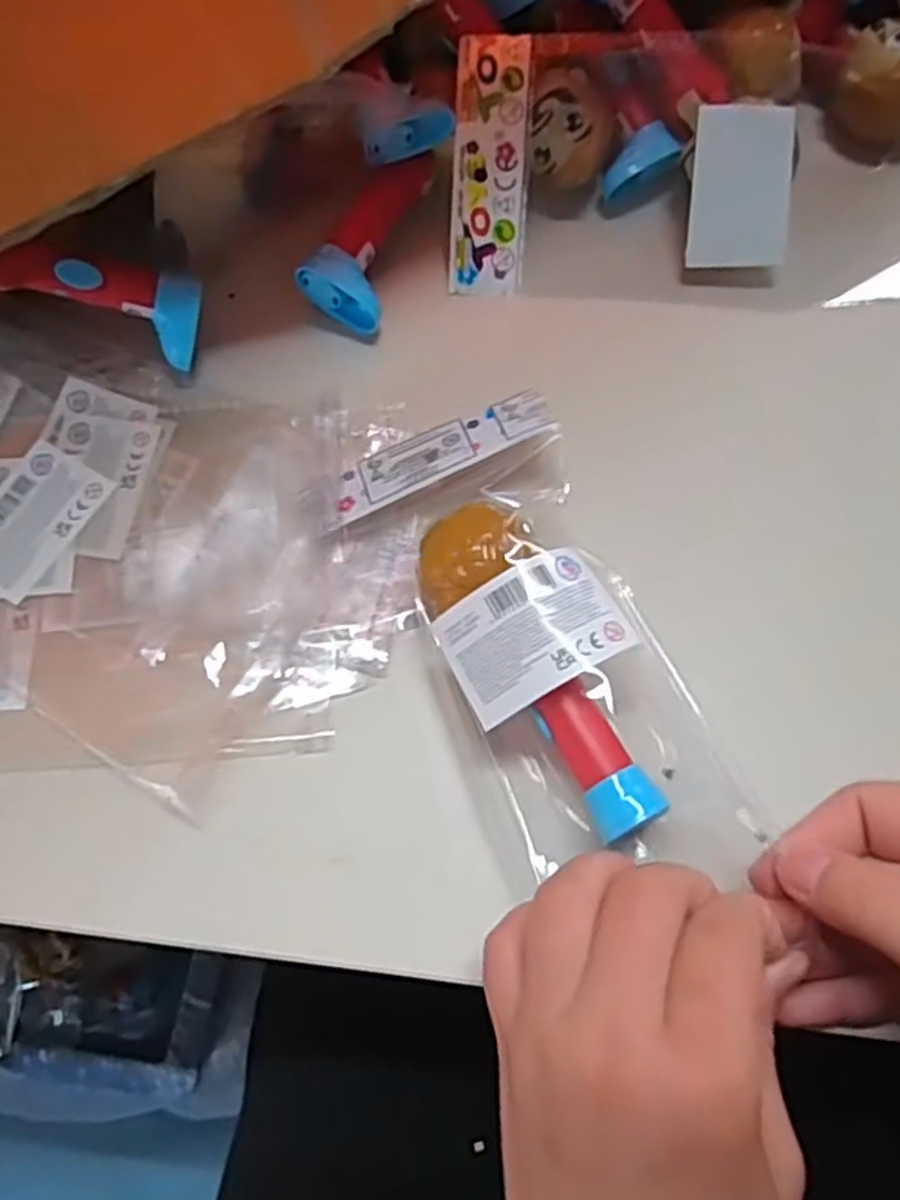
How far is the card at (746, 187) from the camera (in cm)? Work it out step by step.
Opposite edges: (747, 103), (734, 268)
Actual size ≈ 6.8 cm
Size in pixels = sqrt((747 - 734)^2 + (268 - 103)^2) = 166 px
Focal length ≈ 850 px
Distance from the camera = focal length * actual size / size in pixels = 850 * 6.8 / 166 = 34.8 cm
